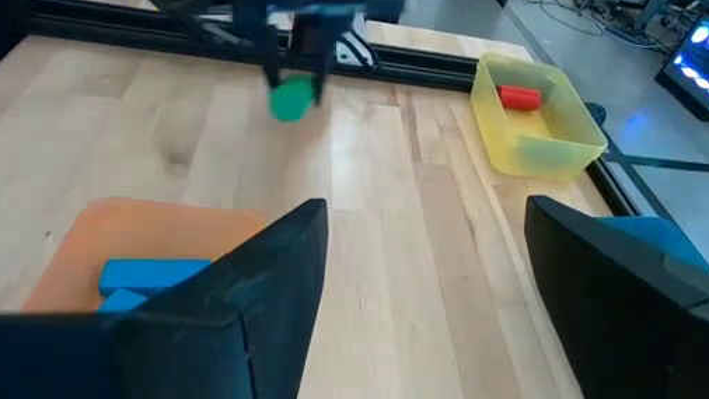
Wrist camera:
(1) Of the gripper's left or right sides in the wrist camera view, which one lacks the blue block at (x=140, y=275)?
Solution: right
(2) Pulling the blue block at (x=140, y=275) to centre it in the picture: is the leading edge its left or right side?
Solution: right
